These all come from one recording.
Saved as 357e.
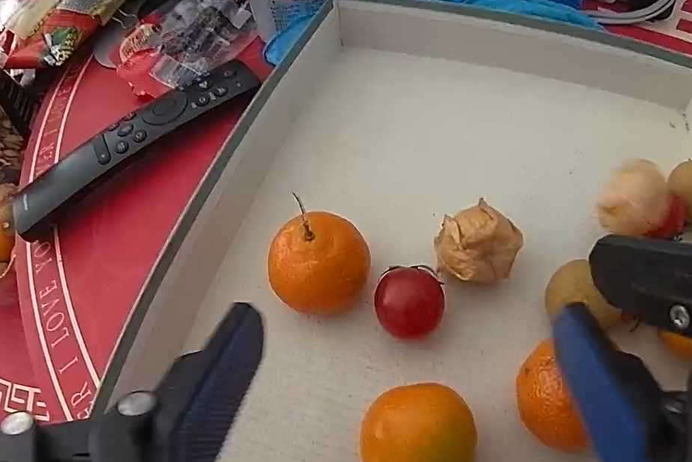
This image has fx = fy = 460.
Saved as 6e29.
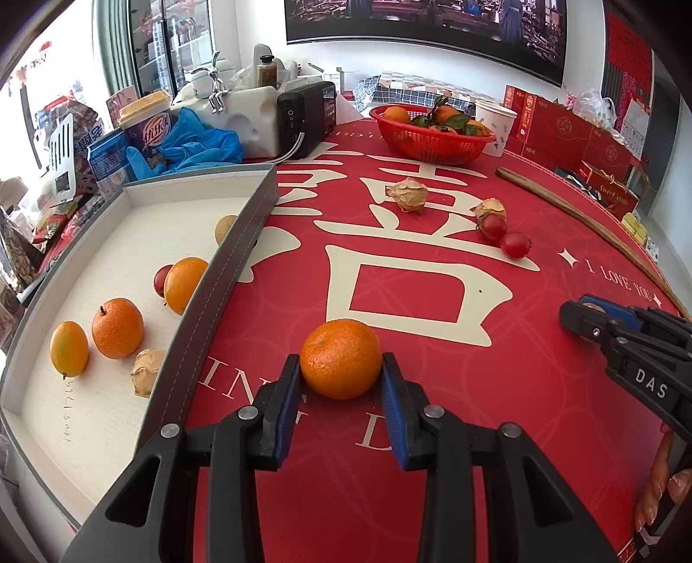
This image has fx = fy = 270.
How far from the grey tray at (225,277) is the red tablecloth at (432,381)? 0.129m
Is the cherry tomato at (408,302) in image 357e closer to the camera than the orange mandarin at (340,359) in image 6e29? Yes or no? no
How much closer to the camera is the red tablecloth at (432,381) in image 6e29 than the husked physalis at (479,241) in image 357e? 0.025m
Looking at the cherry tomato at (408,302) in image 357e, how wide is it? 0.024m
